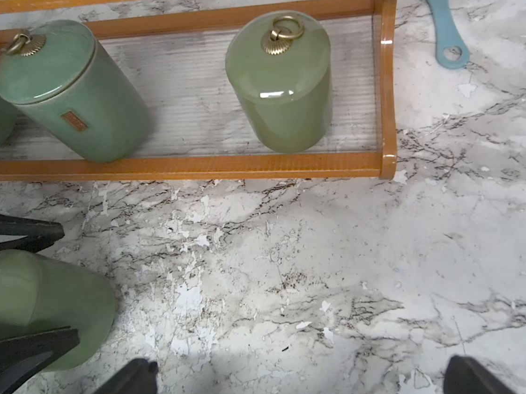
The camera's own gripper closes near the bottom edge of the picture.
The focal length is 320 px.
The planar move that aligns the end effector with the teal utensil seen at (446, 32) is 6.0 in right and 3.4 in up.
The camera is separated from the teal utensil seen at (446, 32) by 12.6 in.
